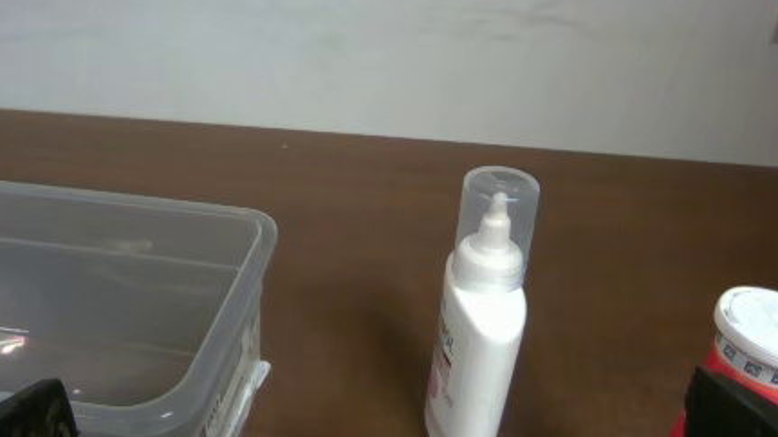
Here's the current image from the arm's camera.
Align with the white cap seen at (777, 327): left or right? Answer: right
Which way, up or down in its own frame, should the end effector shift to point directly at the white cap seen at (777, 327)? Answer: down
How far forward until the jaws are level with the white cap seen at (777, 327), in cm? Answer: 6.9 centimeters
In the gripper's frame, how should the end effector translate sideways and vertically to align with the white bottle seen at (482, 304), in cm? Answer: right by 5.0 centimeters and down by 6.6 centimeters
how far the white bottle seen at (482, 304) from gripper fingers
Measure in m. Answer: 0.151 meters
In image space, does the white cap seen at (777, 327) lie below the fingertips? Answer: no
